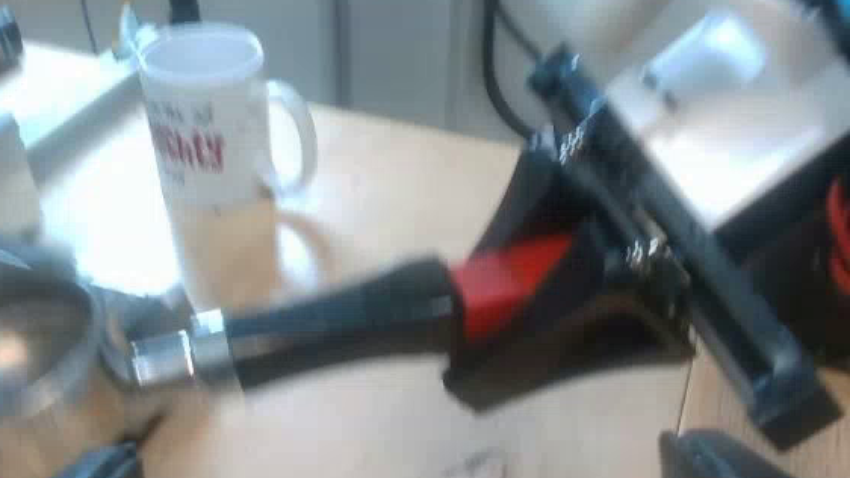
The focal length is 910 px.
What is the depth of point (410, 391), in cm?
50.0
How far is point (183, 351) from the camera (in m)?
0.272
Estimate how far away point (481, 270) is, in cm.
28.3
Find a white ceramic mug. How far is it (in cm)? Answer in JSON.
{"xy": [206, 88], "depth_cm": 57.3}
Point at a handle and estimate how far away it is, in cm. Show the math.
Pixel: (404, 312)
Edges: (230, 351), (458, 300)
Apparent size = √((458 − 230)² + (351 − 300)²) = 234 px
Physical size ≈ 7.0 cm
Distance = focal length × physical size / apparent size = 910 × 7.0 / 234 = 27.2 cm
